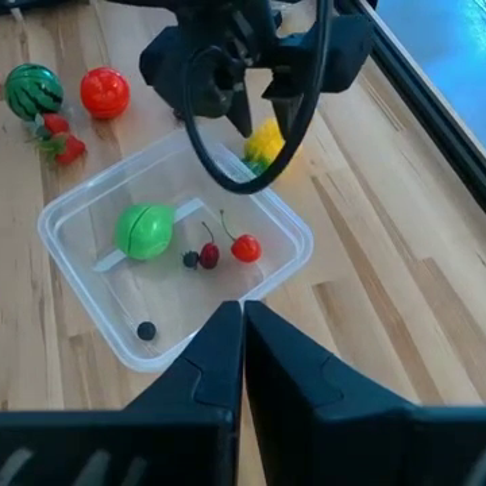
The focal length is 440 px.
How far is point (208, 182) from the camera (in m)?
0.446
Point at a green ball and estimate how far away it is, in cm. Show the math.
Location: (145, 231)
Edges: (115, 231), (172, 231)
Size in pixels = 172 - 115 = 57 px
Actual size ≈ 4.9 cm
Depth = focal length · actual size / size in pixels = 440 · 4.9 / 57 = 37.8 cm
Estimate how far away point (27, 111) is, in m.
0.464
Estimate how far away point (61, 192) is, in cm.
45.0
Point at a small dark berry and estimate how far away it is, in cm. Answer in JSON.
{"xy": [146, 331], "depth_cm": 36.4}
